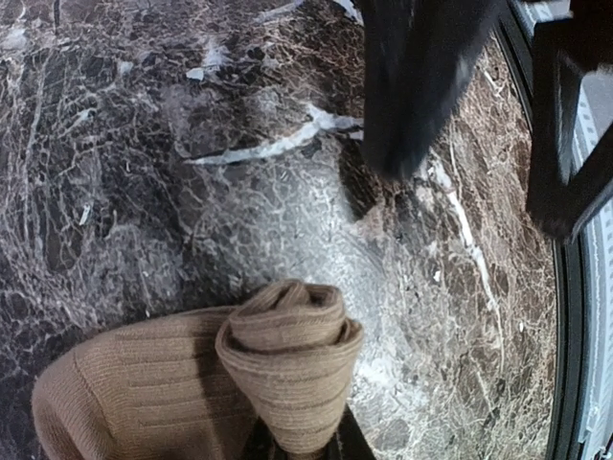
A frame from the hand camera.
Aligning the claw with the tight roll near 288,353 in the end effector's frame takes 0.004 metres left and 0.036 metres up.
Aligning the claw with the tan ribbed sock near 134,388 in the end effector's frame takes 0.047 metres left and 0.018 metres up.
